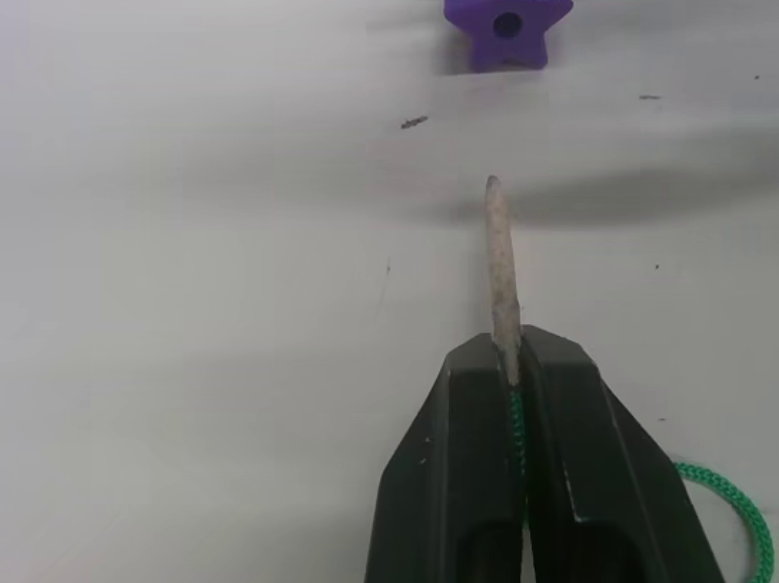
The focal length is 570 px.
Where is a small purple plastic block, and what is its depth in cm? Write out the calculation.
Location: (506, 2)
Opposite edges: (445, 13), (566, 13)
Span in pixels = 566 - 445 = 121 px
Physical span ≈ 3.2 cm
Depth = focal length × physical span / span in pixels = 570 × 3.2 / 121 = 15.1 cm
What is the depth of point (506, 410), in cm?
6.9
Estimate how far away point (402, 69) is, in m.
0.178
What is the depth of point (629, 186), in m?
0.143
